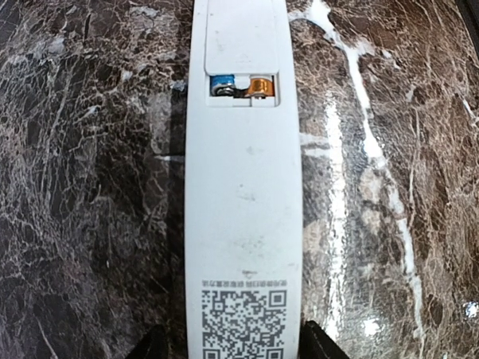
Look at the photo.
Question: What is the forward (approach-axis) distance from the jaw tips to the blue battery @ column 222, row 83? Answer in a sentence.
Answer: The approach-axis offset between the TCP and the blue battery @ column 222, row 83 is 0.027m.

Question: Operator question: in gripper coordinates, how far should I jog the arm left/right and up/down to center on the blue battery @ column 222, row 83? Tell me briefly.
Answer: It's 0.005m left and 0.085m up.

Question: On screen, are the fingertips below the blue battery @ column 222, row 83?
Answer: Yes.

